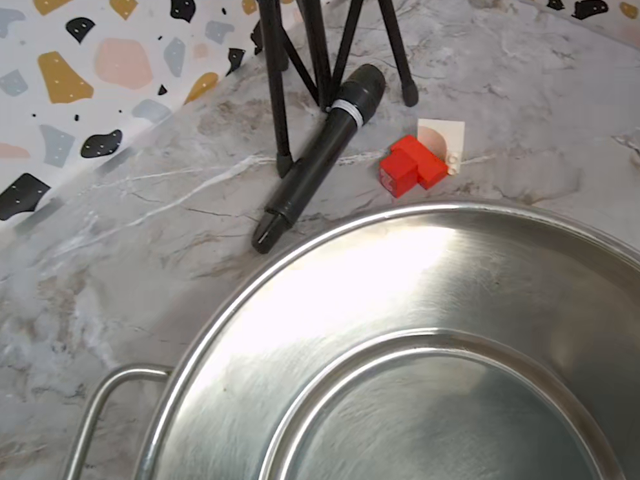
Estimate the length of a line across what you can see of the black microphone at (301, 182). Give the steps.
Physical size ≈ 22.8 cm
Edge pixels: (256, 250), (377, 69)
Apparent size = √((377 - 256)² + (250 - 69)²) = 218 px
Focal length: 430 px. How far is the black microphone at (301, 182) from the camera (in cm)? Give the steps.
Depth = focal length · physical size / apparent size = 430 · 22.8 / 218 = 45.0 cm
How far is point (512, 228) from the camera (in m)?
0.226
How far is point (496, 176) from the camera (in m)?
0.445
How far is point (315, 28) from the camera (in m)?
0.420
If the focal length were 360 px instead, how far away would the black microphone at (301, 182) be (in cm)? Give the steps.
Depth = focal length · physical size / apparent size = 360 · 22.8 / 218 = 37.7 cm
